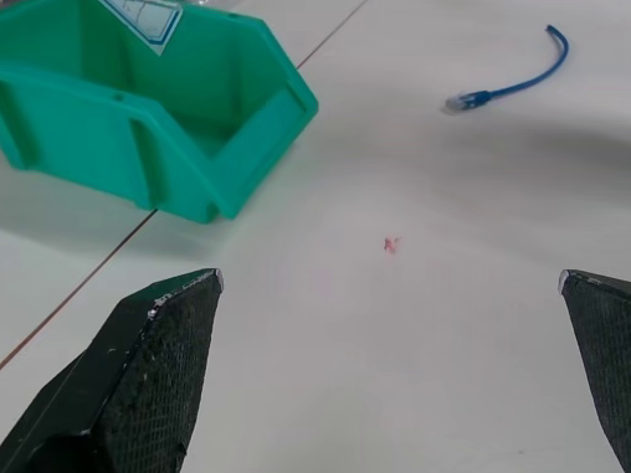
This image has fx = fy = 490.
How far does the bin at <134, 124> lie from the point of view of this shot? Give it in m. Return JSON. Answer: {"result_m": 0.235}
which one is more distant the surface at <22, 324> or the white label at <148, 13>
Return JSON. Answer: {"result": "white label at <148, 13>"}
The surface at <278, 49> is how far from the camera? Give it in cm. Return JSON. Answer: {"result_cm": 29.4}
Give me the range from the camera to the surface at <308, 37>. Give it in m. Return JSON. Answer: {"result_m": 0.452}
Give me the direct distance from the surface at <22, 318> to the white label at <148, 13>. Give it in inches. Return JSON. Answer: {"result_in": 7.6}
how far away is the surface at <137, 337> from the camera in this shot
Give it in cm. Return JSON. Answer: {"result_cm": 6.8}
